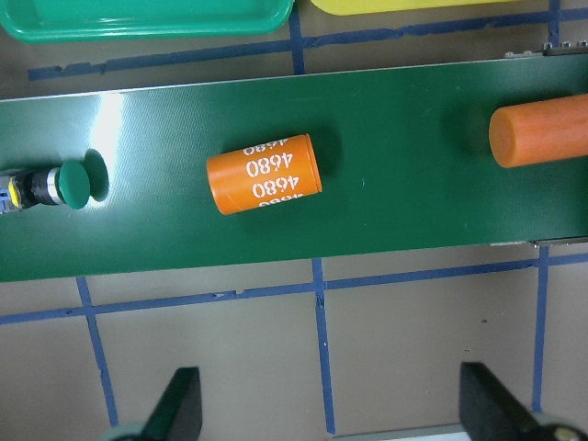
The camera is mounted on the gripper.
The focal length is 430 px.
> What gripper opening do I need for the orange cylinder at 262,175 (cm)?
It measures about 4.5 cm.
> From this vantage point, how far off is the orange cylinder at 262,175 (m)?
Roughly 0.311 m from the viewpoint.
